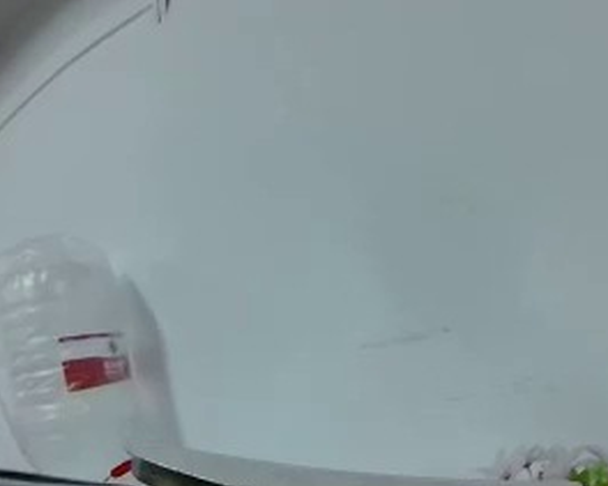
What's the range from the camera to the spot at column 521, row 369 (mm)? Around 472 mm.
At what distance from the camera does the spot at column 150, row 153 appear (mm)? Around 874 mm.
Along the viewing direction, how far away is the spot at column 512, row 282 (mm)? Around 513 mm.
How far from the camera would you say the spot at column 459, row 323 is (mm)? Around 529 mm.
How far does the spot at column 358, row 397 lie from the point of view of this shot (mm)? Around 560 mm.
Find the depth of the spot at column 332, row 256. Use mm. Around 638 mm.
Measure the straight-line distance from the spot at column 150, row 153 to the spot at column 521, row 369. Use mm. Around 942 mm.
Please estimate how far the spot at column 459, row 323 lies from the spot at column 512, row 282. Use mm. Around 114 mm.
